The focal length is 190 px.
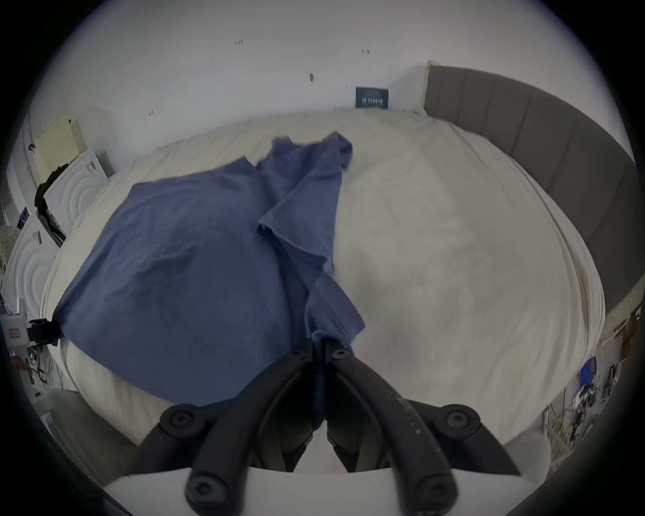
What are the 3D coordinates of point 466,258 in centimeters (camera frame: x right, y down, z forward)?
(16.6, 0.0, 17.9)

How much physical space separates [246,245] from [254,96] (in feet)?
3.25

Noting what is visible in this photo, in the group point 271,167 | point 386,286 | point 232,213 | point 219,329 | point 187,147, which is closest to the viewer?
point 219,329

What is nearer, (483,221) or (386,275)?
(386,275)

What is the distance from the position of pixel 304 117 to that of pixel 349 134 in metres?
0.32

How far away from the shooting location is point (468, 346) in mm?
127

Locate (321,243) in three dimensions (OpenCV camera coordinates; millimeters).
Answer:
(-1, -15, 189)

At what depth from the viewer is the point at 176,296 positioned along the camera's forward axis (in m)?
0.16

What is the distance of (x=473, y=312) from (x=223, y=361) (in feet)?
0.76

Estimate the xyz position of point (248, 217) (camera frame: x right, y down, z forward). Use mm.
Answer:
(-91, -51, 220)

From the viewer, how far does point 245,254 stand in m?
0.19

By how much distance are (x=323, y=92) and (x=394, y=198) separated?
2.953 feet

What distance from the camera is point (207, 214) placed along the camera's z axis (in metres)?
0.23

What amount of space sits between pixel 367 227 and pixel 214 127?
1.11m

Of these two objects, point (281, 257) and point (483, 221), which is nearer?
point (281, 257)

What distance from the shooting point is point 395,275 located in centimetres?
17.7

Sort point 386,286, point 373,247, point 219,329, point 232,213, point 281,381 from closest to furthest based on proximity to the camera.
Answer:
1. point 281,381
2. point 219,329
3. point 386,286
4. point 373,247
5. point 232,213

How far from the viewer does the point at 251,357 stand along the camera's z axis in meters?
0.13

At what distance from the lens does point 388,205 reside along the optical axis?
0.772 feet

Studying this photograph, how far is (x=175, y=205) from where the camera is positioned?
0.840 ft

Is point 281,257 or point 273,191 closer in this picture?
point 281,257

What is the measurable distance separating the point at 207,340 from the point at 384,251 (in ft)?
0.63

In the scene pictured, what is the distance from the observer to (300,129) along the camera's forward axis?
0.46 metres
